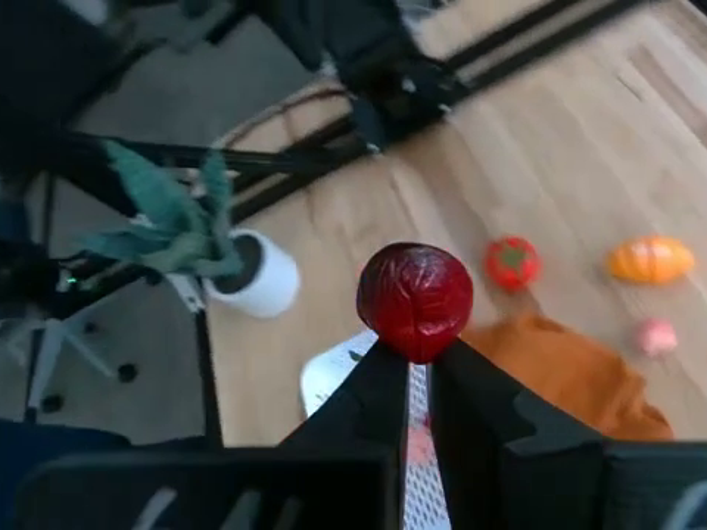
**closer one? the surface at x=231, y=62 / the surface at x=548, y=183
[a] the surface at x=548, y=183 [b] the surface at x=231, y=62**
a

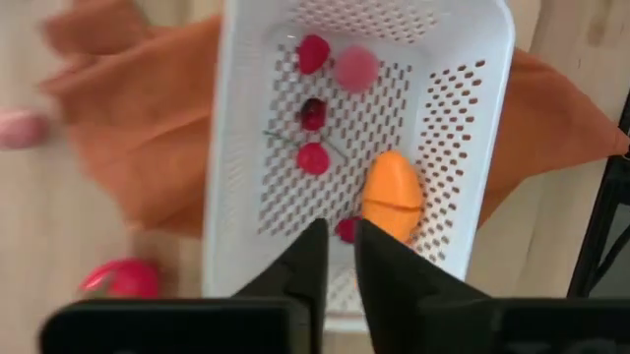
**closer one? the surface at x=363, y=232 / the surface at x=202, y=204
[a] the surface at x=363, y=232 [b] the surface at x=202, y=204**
a

